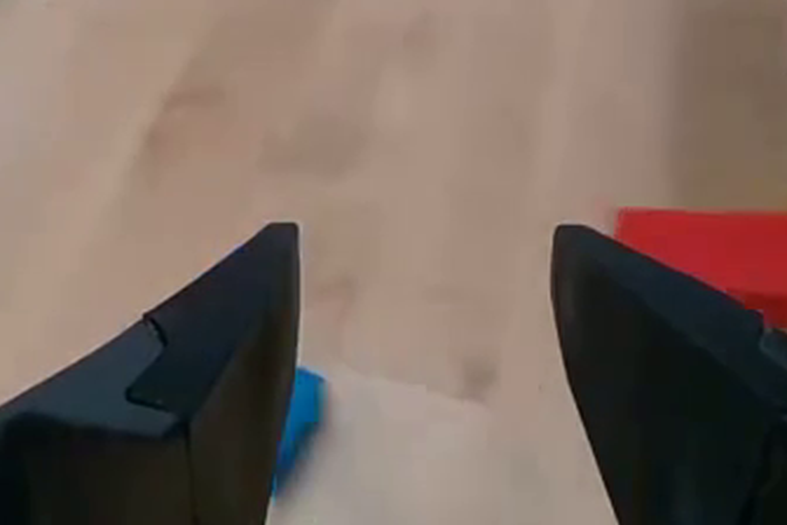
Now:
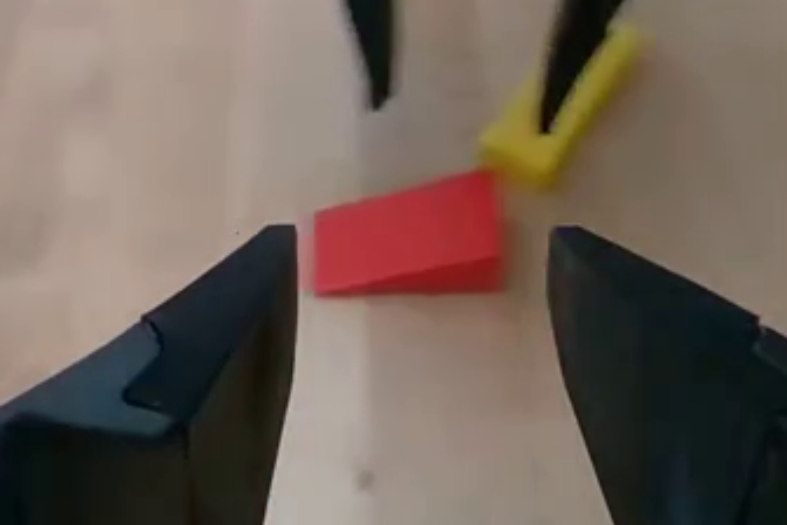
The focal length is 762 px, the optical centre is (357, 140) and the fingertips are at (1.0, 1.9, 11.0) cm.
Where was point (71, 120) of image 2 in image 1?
[390, 59]
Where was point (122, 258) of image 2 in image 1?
[424, 195]
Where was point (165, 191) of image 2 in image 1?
[471, 147]
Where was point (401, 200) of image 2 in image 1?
[720, 221]
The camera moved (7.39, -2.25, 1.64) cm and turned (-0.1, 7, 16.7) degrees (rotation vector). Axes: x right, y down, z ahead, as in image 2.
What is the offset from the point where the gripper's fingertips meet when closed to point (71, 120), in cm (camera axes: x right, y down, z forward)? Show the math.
Match in image 1: (390, 59)
Lens distortion: small
Corrected for the turn = (390, 59) rotated by (0.1, -7, -16.7) degrees = (273, 65)
Shift in x = 273 - 71 = 202 px
Pixels from centre = 273 - 357 = -84 px
Depth = (focal length * move right - pixels from centre * move ahead) / shift = (762 * 7.39 - (-84) * 1.64) / 202 = (5631.18 - (-137.76)) / 202 = 5768.94 / 202 = 28.6 cm
Right of the camera = (x - centre x) * depth / focal length = (71 - 357) * 28.6 / 762 = -10.7 cm
Down from the camera = (y - centre y) * depth / focal length = (120 - 140) * 28.6 / 762 = -0.8 cm
Offset = (right, down, depth) - fingertips = (-10.7, -0.8, 28.6) - (1.0, 1.9, 11.0) = (-11.7, -2.7, 17.6) cm
Would the fingertips close on that exact spot? no
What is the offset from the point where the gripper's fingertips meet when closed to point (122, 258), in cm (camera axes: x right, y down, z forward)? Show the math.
Match in image 1: (424, 195)
Lens distortion: small
Corrected for the turn = (424, 195) rotated by (0.1, -7, -16.7) degrees = (345, 185)
Shift in x = 345 - 122 = 223 px
Pixels from centre = 345 - 357 = -12 px
Depth = (focal length * move right - pixels from centre * move ahead) / shift = (762 * 7.39 - (-12) * 1.64) / 223 = (5631.18 - (-19.68)) / 223 = 5650.86 / 223 = 25.3 cm
Right of the camera = (x - centre x) * depth / focal length = (122 - 357) * 25.3 / 762 = -7.8 cm
Down from the camera = (y - centre y) * depth / focal length = (258 - 140) * 25.3 / 762 = 3.9 cm
Offset = (right, down, depth) - fingertips = (-7.8, 3.9, 25.3) - (1.0, 1.9, 11.0) = (-8.8, 2.0, 14.3) cm
Would the fingertips close on that exact spot? no
